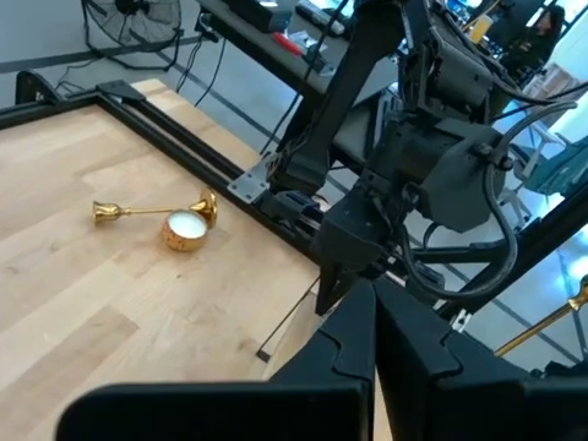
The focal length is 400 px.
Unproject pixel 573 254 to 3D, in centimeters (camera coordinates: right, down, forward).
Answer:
(275.2, 33.1, 363.9)

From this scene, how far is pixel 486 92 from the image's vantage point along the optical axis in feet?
1.07

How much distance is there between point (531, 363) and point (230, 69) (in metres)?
2.89

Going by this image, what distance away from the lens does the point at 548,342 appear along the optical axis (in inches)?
95.95

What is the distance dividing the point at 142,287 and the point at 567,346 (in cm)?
295.0

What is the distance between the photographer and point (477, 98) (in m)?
0.33

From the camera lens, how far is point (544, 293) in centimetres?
285.8

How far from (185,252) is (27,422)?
272 millimetres

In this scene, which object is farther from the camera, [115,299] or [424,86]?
[115,299]

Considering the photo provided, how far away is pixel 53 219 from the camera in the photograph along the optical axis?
54.7 cm

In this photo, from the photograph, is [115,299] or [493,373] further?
[115,299]

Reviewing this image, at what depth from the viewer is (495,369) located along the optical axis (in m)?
0.06

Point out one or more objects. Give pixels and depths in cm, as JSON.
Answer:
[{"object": "gold cup", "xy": [186, 230], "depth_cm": 59.1}]

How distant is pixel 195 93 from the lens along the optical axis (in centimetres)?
267.1

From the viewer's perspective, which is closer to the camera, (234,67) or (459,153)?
(459,153)

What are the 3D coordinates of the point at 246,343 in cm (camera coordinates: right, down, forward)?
(-6.3, 16.7, 54.5)

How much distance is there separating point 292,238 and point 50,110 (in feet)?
1.45

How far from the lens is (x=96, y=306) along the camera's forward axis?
19.34 inches
